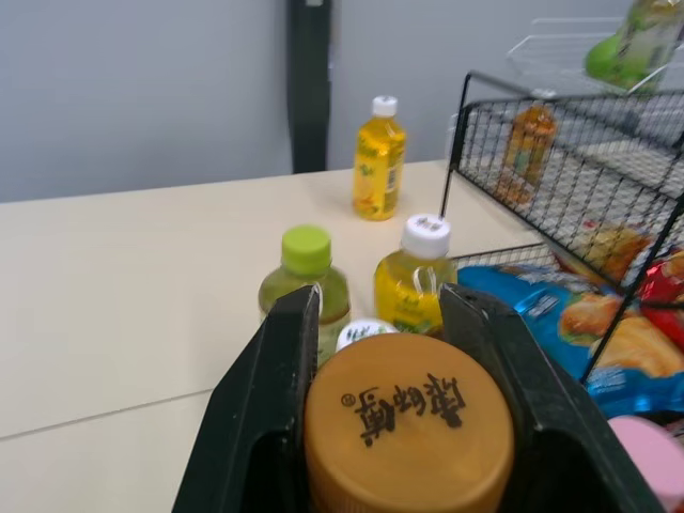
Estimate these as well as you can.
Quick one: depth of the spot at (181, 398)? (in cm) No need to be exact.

approximately 33 cm

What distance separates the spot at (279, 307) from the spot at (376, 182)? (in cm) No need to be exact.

approximately 48 cm

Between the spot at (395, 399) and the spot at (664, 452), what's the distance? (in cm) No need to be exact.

approximately 14 cm

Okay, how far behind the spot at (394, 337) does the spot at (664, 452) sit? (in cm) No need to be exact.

approximately 7 cm

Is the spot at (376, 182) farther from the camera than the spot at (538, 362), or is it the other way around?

the spot at (376, 182)

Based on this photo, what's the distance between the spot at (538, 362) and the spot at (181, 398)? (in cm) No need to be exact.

approximately 32 cm

